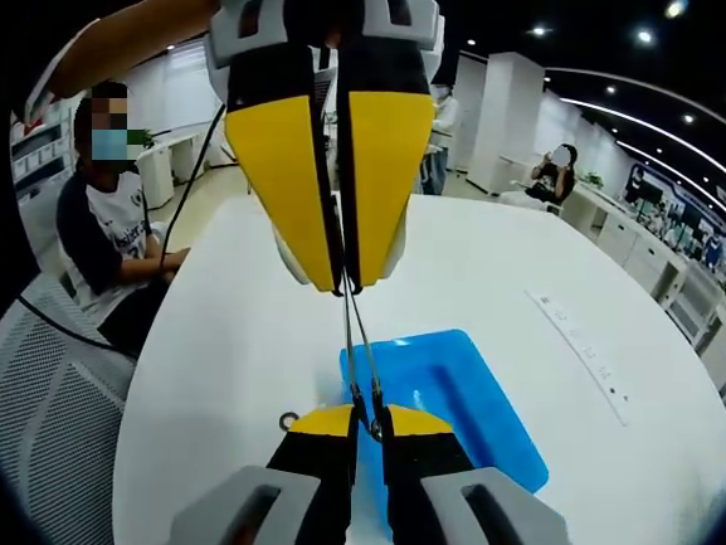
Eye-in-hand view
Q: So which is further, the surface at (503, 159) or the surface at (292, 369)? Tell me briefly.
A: the surface at (503, 159)
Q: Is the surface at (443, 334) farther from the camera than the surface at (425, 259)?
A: No
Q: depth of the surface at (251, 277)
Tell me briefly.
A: The surface at (251, 277) sits about 361mm away.
